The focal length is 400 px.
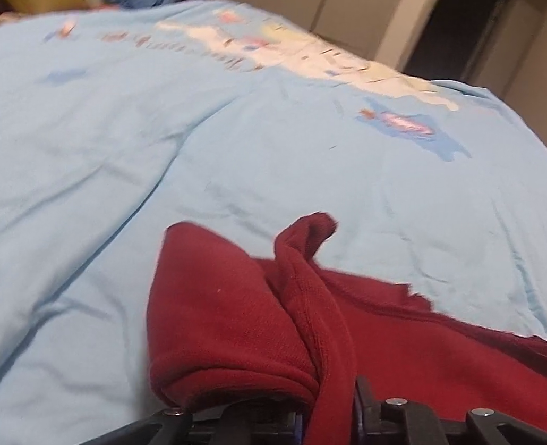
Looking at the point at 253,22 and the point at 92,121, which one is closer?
the point at 92,121

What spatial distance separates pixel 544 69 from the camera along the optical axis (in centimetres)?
205.2

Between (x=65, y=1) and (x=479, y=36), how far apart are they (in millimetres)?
3907

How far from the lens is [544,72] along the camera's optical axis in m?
2.044

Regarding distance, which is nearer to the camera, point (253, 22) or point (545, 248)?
point (545, 248)

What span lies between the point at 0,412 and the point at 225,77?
2.263 feet

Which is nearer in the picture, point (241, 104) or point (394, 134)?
point (241, 104)

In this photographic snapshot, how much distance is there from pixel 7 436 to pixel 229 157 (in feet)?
1.191

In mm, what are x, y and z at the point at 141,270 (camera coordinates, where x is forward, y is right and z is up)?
(277, -96, -32)

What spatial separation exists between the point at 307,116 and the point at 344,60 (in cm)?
76.8

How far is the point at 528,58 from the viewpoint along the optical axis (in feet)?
7.475

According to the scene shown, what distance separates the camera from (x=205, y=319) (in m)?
0.126

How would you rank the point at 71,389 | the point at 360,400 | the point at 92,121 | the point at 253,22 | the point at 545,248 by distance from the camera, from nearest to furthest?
the point at 360,400
the point at 71,389
the point at 92,121
the point at 545,248
the point at 253,22

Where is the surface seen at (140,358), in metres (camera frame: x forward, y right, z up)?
(0.218, -0.081, -0.077)

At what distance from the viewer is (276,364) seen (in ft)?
0.361

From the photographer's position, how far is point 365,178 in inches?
20.22

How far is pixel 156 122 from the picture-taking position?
0.466 meters

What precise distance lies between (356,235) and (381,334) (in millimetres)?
145

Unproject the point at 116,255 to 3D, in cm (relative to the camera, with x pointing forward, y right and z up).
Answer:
(28.2, -11.8, -2.1)

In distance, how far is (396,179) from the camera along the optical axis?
54.4cm

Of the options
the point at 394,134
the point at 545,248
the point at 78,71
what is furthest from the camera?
the point at 394,134

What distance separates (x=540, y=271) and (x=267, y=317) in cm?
48.3

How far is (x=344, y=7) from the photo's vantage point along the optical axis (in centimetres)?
247.9
